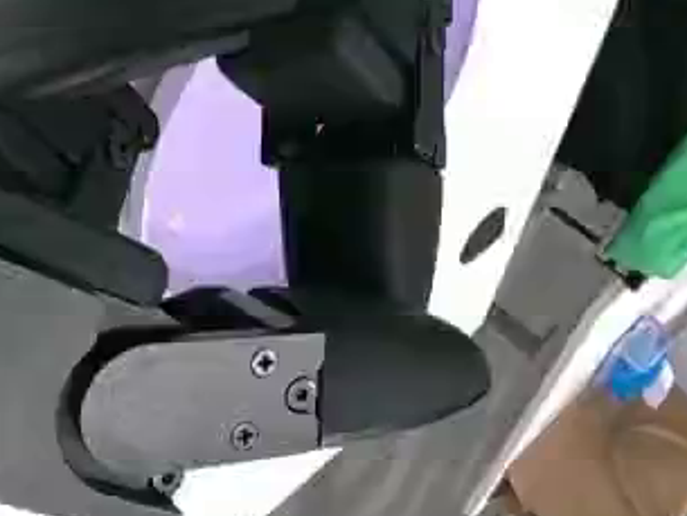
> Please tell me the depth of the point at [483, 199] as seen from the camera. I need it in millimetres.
About 676 mm
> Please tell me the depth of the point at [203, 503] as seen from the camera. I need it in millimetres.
About 622 mm
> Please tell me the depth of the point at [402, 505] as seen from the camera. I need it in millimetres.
About 4280 mm
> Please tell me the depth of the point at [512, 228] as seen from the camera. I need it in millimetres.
About 780 mm
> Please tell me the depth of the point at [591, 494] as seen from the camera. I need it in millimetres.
About 1326 mm
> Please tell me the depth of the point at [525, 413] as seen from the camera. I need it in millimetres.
About 1215 mm
